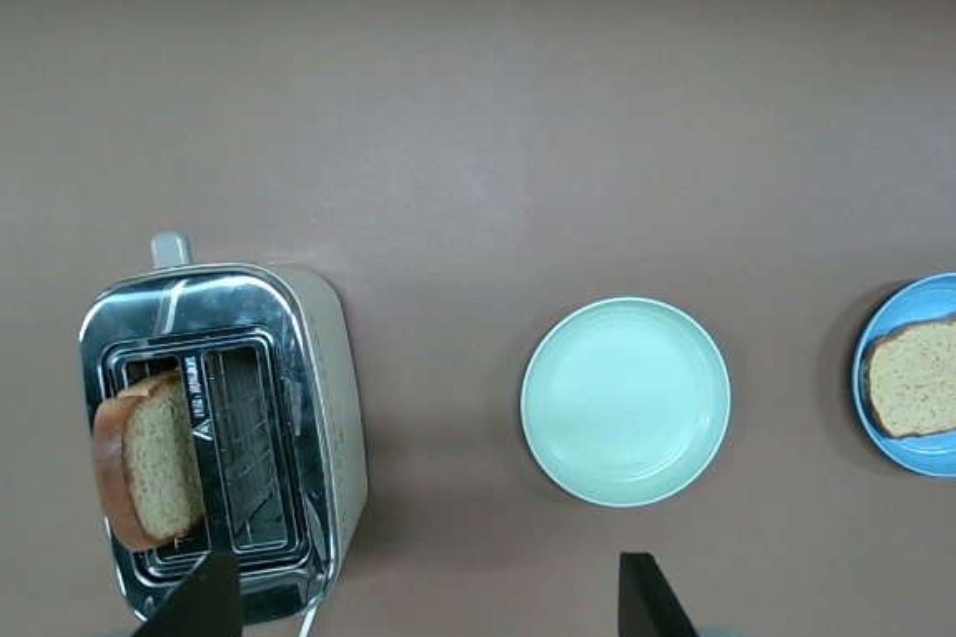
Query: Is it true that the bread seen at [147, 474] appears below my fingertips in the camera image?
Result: No
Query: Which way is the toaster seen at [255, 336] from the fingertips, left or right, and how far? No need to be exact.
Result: 13 cm left
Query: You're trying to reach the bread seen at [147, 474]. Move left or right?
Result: Left
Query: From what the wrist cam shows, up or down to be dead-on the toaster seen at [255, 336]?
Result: Up
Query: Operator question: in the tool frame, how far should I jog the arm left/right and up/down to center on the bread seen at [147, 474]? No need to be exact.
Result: 19 cm left, 5 cm down
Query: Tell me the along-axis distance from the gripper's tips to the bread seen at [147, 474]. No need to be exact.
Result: Approx. 23 cm
